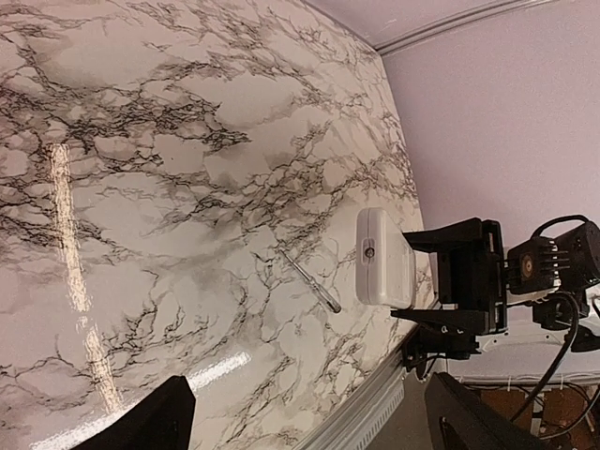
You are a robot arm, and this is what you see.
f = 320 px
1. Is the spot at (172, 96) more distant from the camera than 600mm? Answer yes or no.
No.
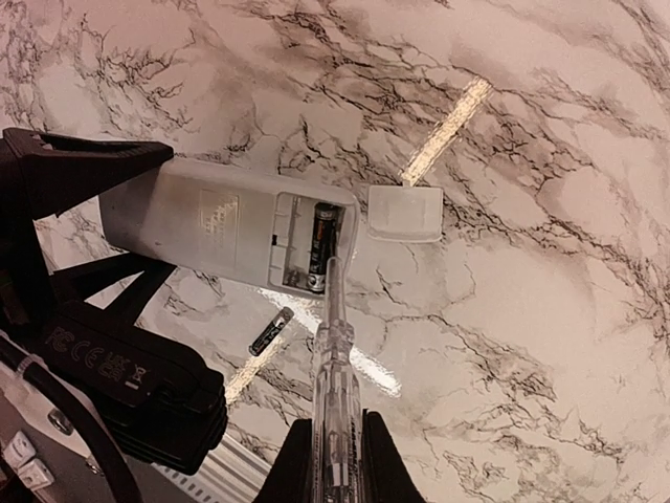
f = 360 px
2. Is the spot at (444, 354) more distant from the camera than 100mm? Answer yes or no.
Yes.
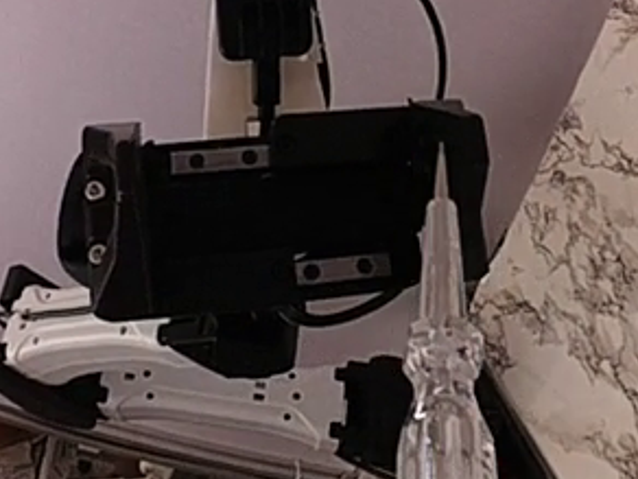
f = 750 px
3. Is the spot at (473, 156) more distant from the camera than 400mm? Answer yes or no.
No.
